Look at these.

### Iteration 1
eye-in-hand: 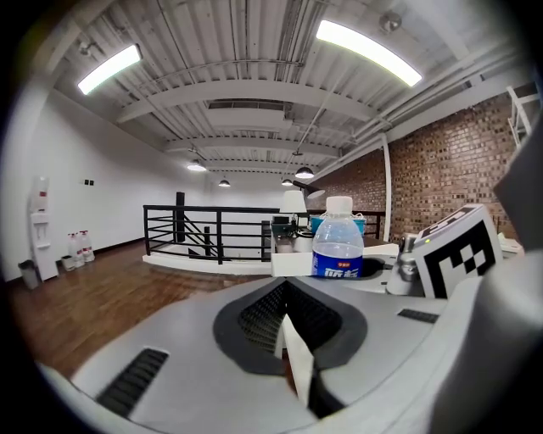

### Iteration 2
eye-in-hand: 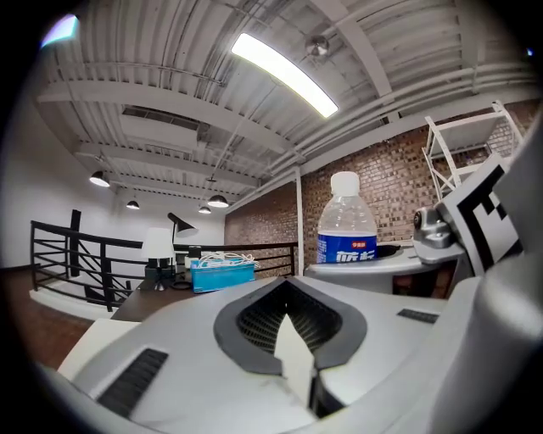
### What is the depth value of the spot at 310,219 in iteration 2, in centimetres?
222 cm

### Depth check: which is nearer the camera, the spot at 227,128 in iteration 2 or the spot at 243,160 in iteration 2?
The spot at 227,128 in iteration 2

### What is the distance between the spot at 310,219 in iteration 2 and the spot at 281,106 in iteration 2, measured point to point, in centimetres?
186 cm

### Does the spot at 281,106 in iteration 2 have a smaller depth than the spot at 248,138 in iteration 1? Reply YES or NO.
YES

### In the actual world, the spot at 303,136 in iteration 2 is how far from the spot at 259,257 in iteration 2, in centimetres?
289 cm

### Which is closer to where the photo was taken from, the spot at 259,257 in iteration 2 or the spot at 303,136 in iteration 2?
The spot at 303,136 in iteration 2

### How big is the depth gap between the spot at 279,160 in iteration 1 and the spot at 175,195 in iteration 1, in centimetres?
109 cm

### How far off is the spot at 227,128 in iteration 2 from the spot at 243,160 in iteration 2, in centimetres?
122 cm

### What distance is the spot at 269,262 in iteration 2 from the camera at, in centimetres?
278 cm

